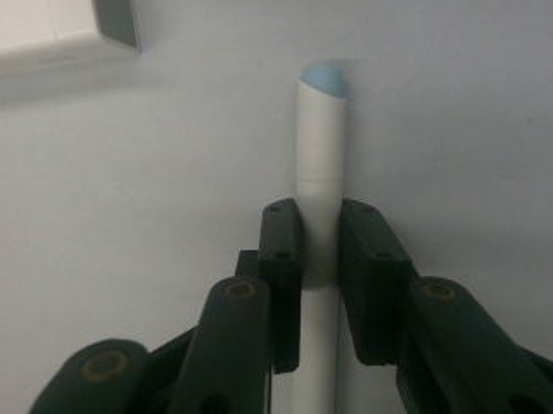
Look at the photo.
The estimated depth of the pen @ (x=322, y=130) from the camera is 3.2 in.
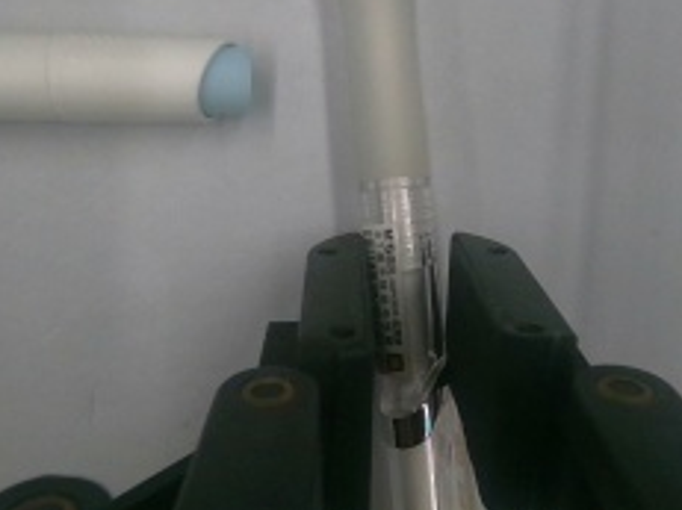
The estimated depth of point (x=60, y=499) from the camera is 2.2 in.
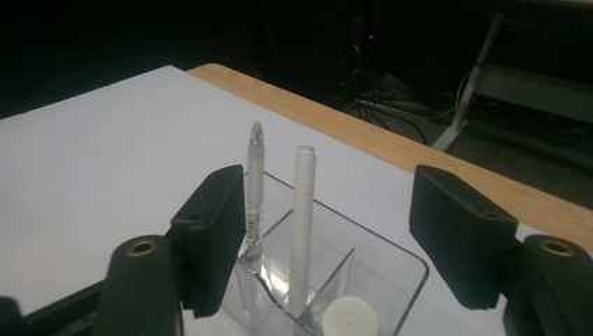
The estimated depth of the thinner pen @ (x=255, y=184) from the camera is 7.9 in.
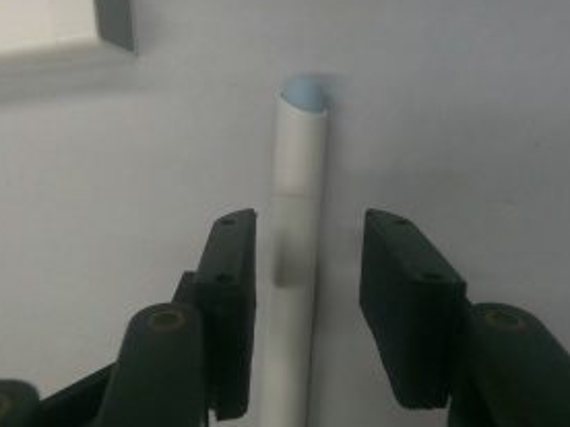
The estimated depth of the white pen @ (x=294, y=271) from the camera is 4.5 in.
